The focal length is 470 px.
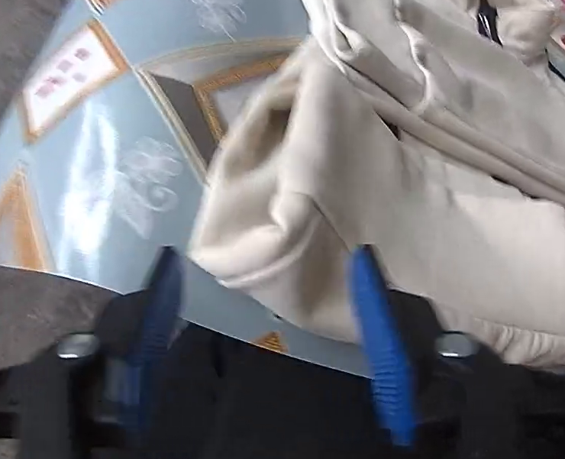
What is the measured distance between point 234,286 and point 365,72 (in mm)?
152

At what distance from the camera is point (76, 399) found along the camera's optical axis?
2.69 inches

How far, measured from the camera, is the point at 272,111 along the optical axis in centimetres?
20.9

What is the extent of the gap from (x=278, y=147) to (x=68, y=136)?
0.10m

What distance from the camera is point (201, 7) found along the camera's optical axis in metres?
0.25

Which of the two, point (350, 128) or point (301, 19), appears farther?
point (301, 19)

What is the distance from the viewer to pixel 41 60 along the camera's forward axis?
256mm

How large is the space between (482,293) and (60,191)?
0.21 meters

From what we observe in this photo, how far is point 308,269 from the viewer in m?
0.17

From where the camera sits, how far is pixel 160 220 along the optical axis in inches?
7.23

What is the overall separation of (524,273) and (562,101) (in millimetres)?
310

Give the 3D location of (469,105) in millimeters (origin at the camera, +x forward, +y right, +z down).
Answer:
(320, 140, -88)

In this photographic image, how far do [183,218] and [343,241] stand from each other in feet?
0.21

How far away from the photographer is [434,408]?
7.0cm

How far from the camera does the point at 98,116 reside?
0.20 metres

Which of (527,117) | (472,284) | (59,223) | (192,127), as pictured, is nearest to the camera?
(59,223)

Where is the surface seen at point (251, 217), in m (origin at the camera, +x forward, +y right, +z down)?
(0.182, -0.012, -0.005)

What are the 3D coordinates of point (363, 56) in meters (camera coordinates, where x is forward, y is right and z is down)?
(0.249, 0.046, -0.096)

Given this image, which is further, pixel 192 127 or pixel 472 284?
pixel 472 284

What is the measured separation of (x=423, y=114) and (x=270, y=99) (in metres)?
0.11

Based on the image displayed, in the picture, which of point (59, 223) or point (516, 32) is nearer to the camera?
point (59, 223)

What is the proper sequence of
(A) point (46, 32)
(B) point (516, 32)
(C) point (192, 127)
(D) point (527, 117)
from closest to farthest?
(C) point (192, 127), (D) point (527, 117), (B) point (516, 32), (A) point (46, 32)

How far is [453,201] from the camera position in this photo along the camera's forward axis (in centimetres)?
26.1
